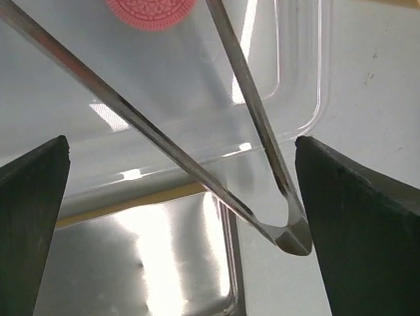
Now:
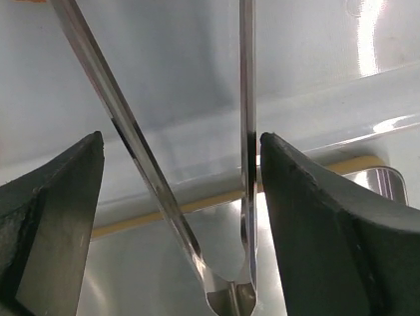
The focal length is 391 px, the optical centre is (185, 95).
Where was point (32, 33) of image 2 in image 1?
out of view
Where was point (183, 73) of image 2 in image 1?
[58, 99]
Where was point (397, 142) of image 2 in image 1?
[236, 164]
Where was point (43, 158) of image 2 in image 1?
out of view
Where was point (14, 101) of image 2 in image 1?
out of view
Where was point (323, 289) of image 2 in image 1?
on the gripper
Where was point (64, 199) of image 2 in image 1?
on the gripper
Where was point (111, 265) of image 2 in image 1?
out of view
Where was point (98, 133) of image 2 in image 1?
on the gripper
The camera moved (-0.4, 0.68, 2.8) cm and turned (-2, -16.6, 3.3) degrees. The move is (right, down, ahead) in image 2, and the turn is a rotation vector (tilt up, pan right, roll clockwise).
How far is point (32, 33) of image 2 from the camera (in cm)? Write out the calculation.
In image 1: out of view, so can't triangulate
Depth by eye ≈ 15.9 cm
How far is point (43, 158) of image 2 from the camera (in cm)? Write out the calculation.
In image 1: out of view, so can't triangulate
Depth by eye ≈ 18.0 cm
